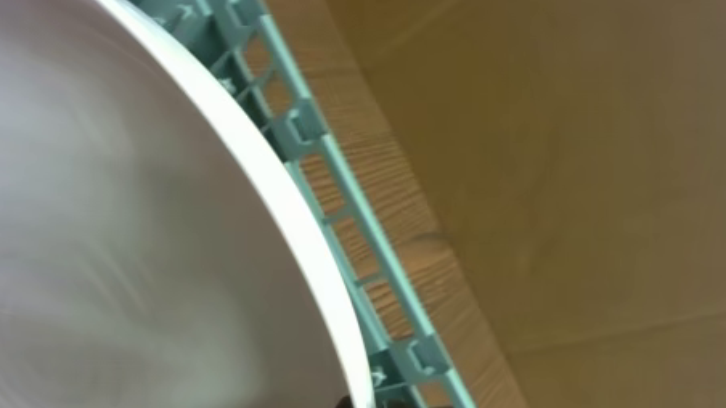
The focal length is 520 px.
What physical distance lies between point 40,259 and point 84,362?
0.081 feet

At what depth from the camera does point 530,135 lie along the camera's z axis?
0.513 m

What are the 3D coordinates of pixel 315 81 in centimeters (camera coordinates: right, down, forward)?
(-4.8, -12.5, 54.4)

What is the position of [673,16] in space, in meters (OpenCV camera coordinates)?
(0.251, -0.151, 0.422)

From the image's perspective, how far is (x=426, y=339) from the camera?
360mm

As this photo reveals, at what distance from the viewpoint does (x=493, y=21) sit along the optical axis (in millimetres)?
509

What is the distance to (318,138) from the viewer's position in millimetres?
369

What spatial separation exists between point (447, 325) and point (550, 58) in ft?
0.910

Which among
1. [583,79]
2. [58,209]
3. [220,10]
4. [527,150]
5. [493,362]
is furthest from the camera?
[493,362]

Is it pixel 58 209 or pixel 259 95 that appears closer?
pixel 58 209

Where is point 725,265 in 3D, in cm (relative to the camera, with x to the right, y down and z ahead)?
(31.2, 5.3, 43.8)

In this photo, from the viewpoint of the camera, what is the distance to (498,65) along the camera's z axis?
516mm

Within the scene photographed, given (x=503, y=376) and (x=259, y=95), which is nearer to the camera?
(x=259, y=95)

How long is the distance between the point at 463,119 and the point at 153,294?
480mm

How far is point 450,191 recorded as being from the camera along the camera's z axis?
1.890 feet

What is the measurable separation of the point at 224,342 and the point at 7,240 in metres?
0.049

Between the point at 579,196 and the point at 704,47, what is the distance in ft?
0.518

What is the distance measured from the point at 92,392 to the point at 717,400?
54.2 centimetres

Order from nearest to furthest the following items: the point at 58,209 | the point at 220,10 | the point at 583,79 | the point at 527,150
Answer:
the point at 58,209 < the point at 220,10 < the point at 583,79 < the point at 527,150

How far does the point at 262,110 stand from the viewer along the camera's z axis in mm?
393

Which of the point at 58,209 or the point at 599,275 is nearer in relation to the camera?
the point at 58,209

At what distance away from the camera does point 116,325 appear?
109 millimetres

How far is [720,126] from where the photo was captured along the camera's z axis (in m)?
0.419
